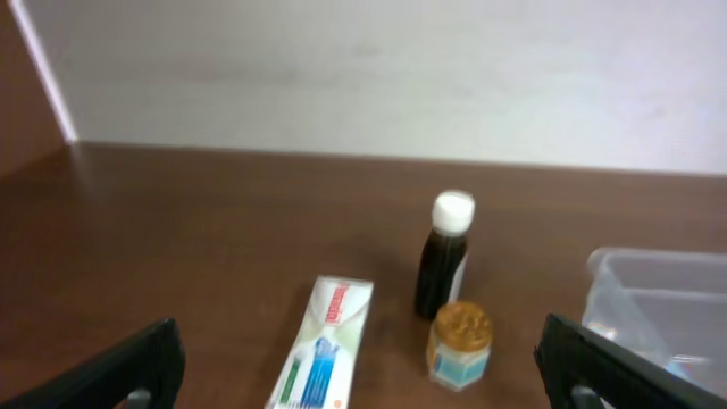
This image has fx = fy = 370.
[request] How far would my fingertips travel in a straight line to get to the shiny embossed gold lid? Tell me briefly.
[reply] Looks like 191 mm.
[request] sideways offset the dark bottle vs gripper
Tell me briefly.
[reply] It's 65 mm to the right.
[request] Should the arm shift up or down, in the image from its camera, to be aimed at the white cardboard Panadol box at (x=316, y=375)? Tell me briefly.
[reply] Looks like down.
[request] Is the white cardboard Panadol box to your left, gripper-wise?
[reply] yes
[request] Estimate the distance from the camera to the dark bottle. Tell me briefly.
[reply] Approximately 294 mm.
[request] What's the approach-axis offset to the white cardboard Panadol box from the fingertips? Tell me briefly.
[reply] Estimated 101 mm.
